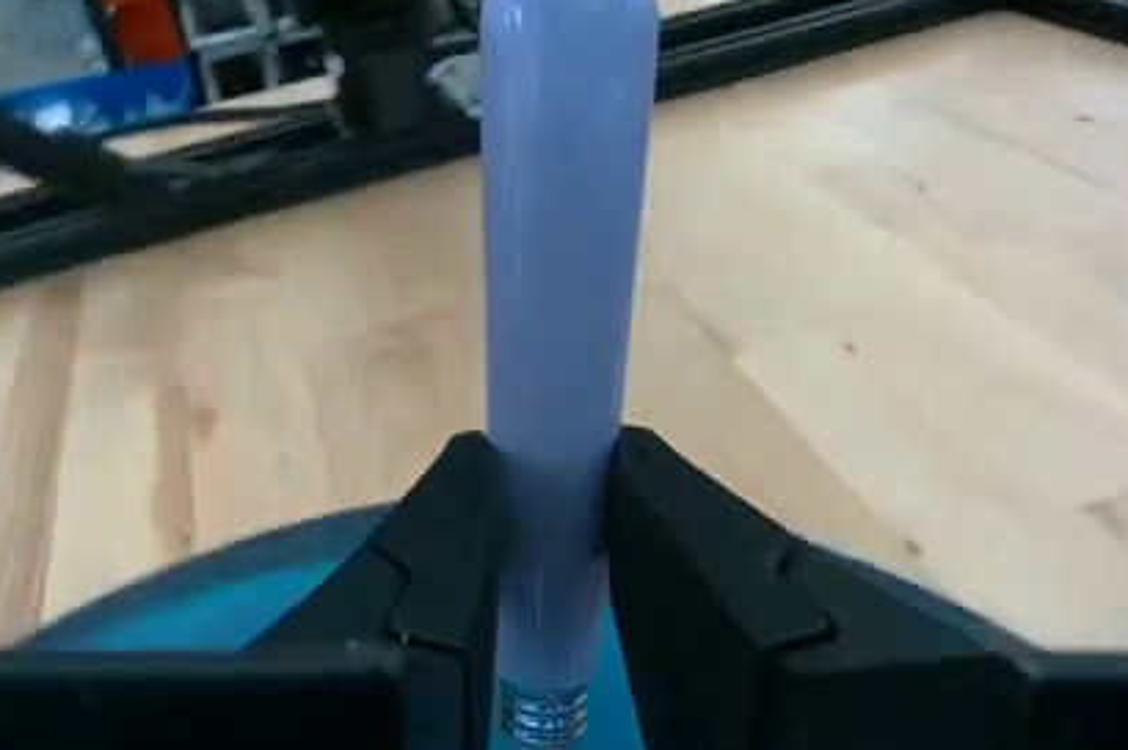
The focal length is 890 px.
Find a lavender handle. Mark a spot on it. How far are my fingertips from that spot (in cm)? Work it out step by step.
Where the fingertips would meet: at (545, 465), depth: about 10.9 cm
Lavender handle: at (558, 172), depth: about 8.5 cm
Forward = object depth - fingertip depth = 8.5 - 10.9 = -2.4 cm
Right of the fingertips: about -0.1 cm
Down from the fingertips: about -3.2 cm
Straight-line distance = sqrt(forward^2 + right^2 + down^2) = sqrt((-2.4)^2 + (-0.1)^2 + (-3.2)^2) = 4.0 cm
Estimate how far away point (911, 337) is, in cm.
30.0
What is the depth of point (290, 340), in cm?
36.0
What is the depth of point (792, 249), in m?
0.354
